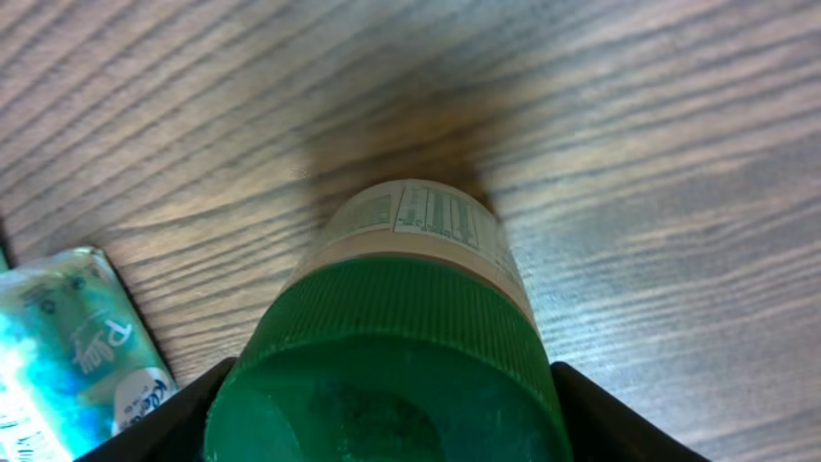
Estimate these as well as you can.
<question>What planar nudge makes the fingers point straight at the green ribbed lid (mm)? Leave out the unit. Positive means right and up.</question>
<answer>[-2, 23]</answer>
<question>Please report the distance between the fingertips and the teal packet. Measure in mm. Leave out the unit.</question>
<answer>116</answer>
